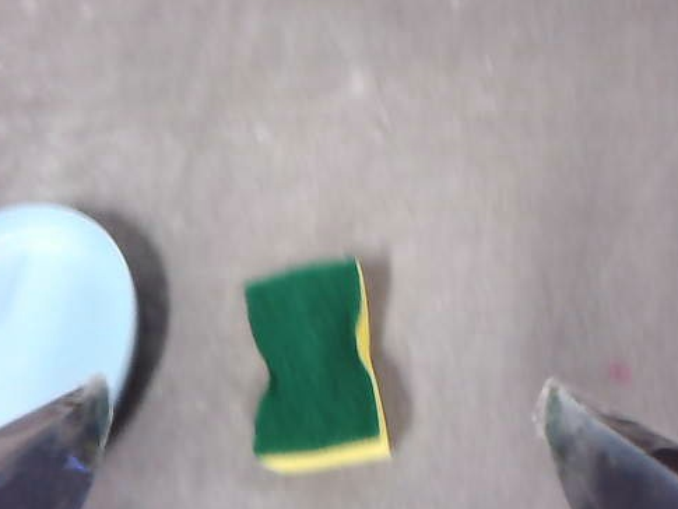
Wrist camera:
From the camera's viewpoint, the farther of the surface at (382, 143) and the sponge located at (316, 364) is the surface at (382, 143).
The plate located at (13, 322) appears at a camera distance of 436 mm.
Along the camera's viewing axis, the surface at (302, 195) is 412 mm out.
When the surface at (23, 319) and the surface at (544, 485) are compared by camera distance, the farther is the surface at (23, 319).
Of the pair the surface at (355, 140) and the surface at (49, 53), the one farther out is the surface at (49, 53).
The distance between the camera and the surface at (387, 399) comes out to 336 mm.
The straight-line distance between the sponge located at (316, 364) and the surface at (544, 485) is 123 mm.
